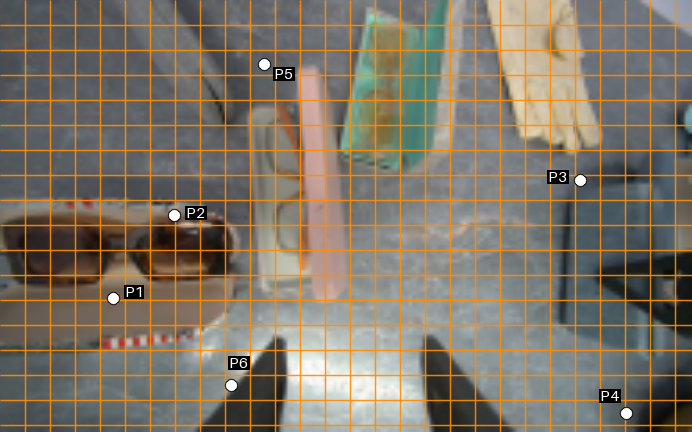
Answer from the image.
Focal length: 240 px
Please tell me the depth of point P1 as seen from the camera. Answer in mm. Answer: 184 millimeters.
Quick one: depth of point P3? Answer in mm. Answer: 324 millimeters.
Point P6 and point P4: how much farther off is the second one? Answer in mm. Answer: 87 millimeters.
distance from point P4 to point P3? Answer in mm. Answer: 278 millimeters.
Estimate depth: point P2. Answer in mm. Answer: 174 millimeters.
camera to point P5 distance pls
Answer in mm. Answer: 249 millimeters.
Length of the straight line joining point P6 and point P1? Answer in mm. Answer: 115 millimeters.
